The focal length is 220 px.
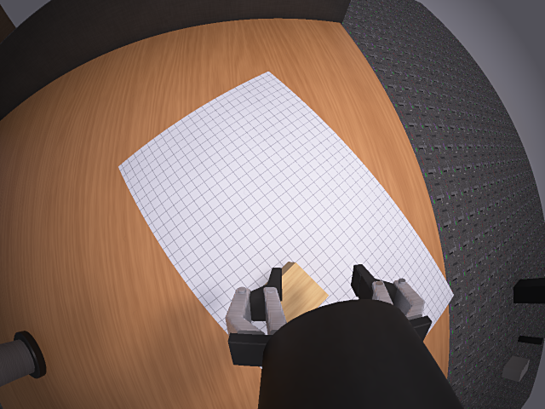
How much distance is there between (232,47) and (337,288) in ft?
1.35

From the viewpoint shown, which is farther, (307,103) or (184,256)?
(307,103)

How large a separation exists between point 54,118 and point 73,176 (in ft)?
0.61

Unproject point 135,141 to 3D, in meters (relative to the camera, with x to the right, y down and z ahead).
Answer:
(-0.191, -0.087, 0.256)

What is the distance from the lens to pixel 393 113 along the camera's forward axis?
306 mm

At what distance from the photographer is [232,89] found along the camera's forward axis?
28.6cm

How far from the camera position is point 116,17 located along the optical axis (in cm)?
23.8

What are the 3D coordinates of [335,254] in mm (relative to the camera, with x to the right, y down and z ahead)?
(72, 58, 241)

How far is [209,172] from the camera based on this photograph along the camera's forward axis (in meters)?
0.25

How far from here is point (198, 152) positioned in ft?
0.84

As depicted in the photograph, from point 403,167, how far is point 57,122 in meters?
0.62

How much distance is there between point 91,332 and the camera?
0.611 ft

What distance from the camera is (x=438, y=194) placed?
131.2 centimetres

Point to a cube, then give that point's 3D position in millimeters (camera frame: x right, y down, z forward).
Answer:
[299,291], at (24, 78, 185)

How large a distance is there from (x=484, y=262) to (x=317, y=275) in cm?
211.0

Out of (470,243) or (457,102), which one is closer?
(470,243)

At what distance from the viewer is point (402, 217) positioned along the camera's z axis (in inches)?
10.25

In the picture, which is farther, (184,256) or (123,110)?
(123,110)
